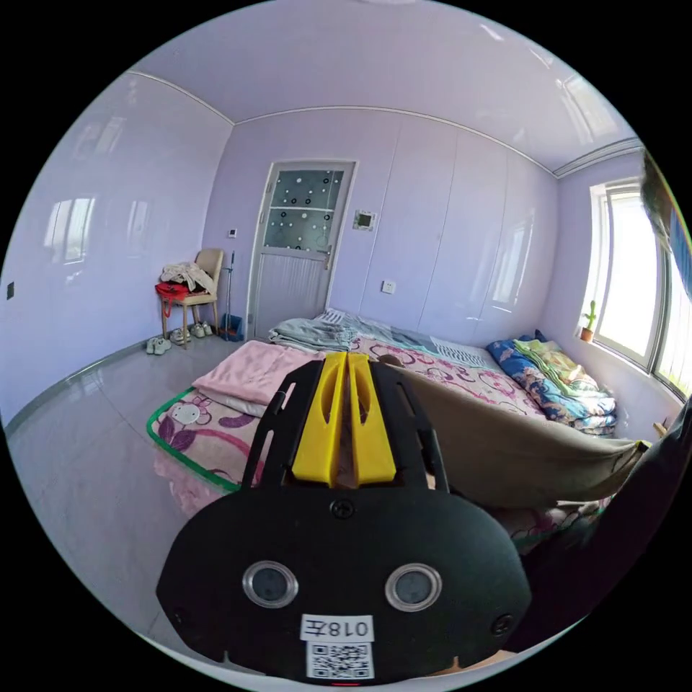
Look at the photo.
<question>Tell me which of the spot at (499,234) and the spot at (245,215) is more distant from the lens.</question>
<answer>spot at (245,215)</answer>
<question>Tell me the distance from the camera to the spot at (225,220). Answer in meters.</question>
<answer>1.68</answer>
<question>Does the spot at (445,281) lie farther from the camera than the spot at (225,324)?</question>
<answer>no</answer>
<question>what depth is the spot at (233,197) at
Answer in meters.</question>
<answer>1.58</answer>
<question>What is the depth value of the spot at (185,361)? Answer in meters.</question>
<answer>1.54</answer>
<question>how far is the spot at (499,234) from the spot at (233,197) in real life
Answer in meters.</question>
<answer>2.63</answer>
